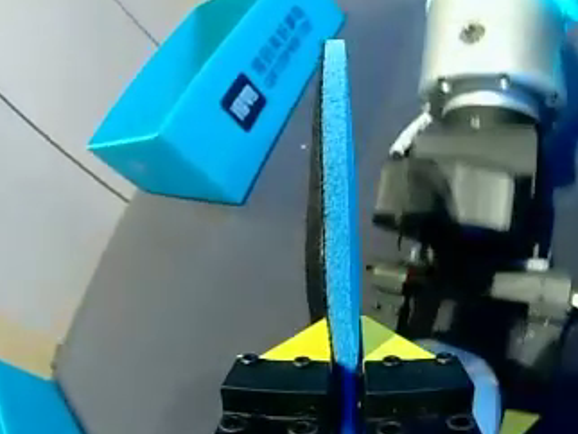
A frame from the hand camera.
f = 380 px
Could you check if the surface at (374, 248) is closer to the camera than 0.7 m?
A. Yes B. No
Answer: A.
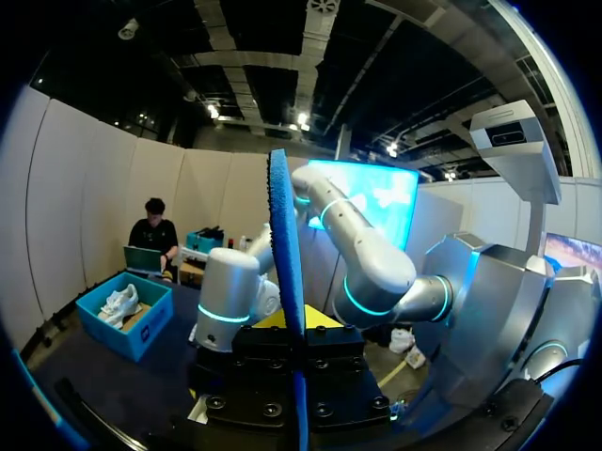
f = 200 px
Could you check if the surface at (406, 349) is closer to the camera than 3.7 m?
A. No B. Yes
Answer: B.
